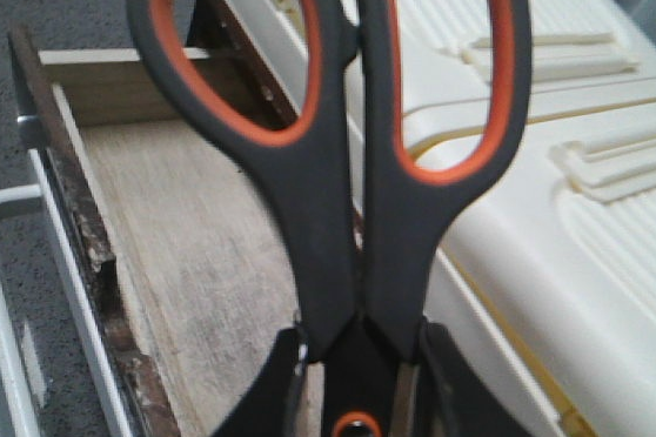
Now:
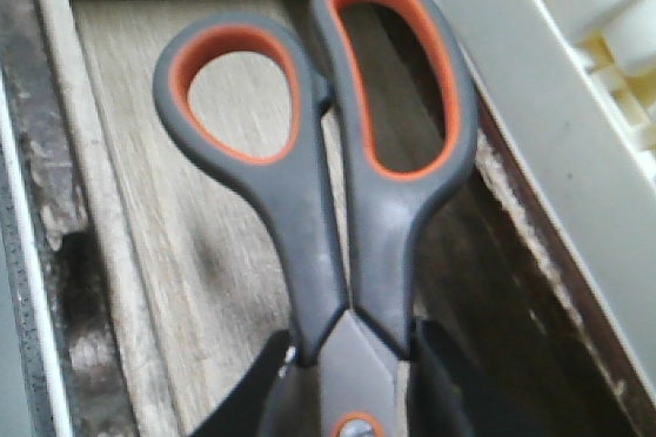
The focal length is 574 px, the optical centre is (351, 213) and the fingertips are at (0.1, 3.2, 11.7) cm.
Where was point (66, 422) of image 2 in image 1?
[107, 367]
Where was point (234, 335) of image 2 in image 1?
[197, 337]
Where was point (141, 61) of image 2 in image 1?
[120, 164]
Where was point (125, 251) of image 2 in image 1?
[127, 279]
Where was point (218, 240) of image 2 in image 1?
[181, 278]
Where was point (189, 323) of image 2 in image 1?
[166, 331]
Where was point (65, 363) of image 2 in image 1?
[102, 337]
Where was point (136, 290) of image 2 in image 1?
[136, 300]
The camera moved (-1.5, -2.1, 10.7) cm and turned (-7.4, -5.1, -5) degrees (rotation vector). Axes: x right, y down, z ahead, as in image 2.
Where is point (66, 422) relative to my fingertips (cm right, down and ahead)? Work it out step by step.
Match in image 1: (107, 367)
Lens distortion: small
Without the rotation = (107, 367) rotated by (7.4, 5.1, 5) degrees = (162, 268)
Parallax in y = 268 - 422 = -154 px
Pixels from centre = 268 - 213 = 55 px
Depth = (focal length * move down - pixels from centre * move ahead) / parallax = (574 * (-2.1) - 55 * 10.7) / (-154) = (-1205.4 - 588.5) / (-154) = -1793.9 / (-154) = 11.6 cm
Right of the camera = (x - centre x) * depth / focal length = (66 - 351) * 11.6 / 574 = -5.8 cm
Down from the camera = (y - centre y) * depth / focal length = (422 - 213) * 11.6 / 574 = 4.2 cm
From the fingertips = (right, down, depth) - fingertips = (-5.8, 4.2, 11.6) - (0.1, 3.2, 11.7) = (-5.9, 1.0, -0.1) cm
Would the fingertips close on that exact spot? no
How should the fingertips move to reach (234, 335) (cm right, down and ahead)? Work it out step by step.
Match in image 1: (197, 337)
Lens distortion: small
Without the rotation = (197, 337) rotated by (7.4, 5.1, 5) degrees = (246, 248)
Parallax in y = 248 - 335 = -87 px
Pixels from centre = 248 - 213 = 35 px
Depth = (focal length * move down - pixels from centre * move ahead) / parallax = (574 * (-2.1) - 35 * 10.7) / (-87) = (-1205.4 - 374.5) / (-87) = -1579.9 / (-87) = 18.2 cm
Right of the camera = (x - centre x) * depth / focal length = (234 - 351) * 18.2 / 574 = -3.7 cm
Down from the camera = (y - centre y) * depth / focal length = (335 - 213) * 18.2 / 574 = 3.9 cm
From the fingertips = (right, down, depth) - fingertips = (-3.7, 3.9, 18.2) - (0.1, 3.2, 11.7) = (-3.8, 0.7, 6.5) cm
Would the fingertips close on that exact spot? no
